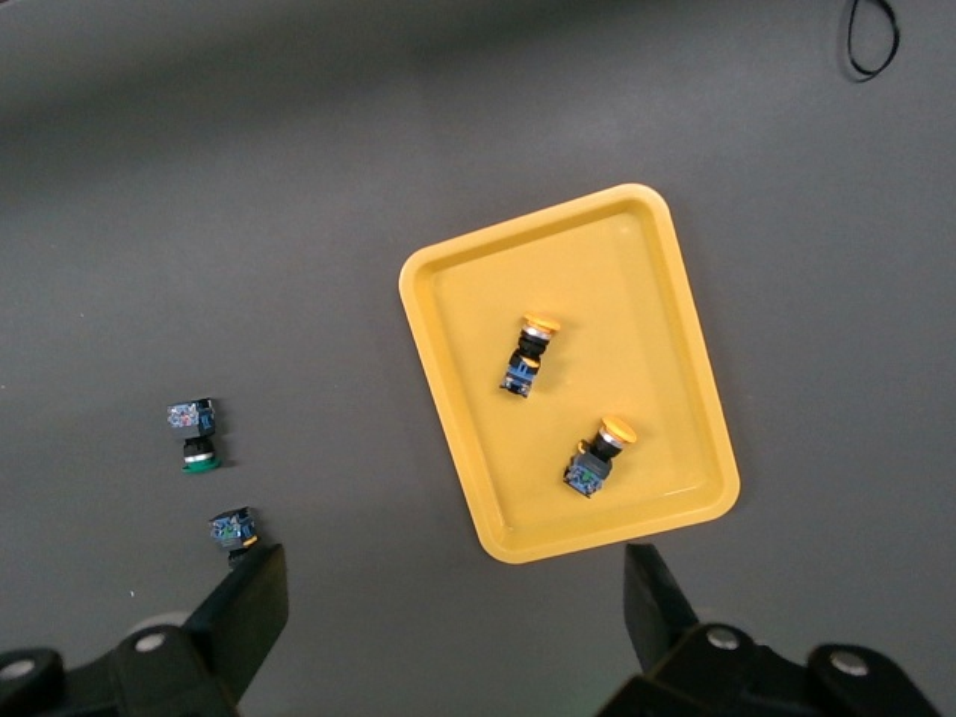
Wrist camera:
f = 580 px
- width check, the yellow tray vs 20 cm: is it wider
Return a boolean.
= True
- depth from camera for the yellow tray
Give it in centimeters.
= 56.6
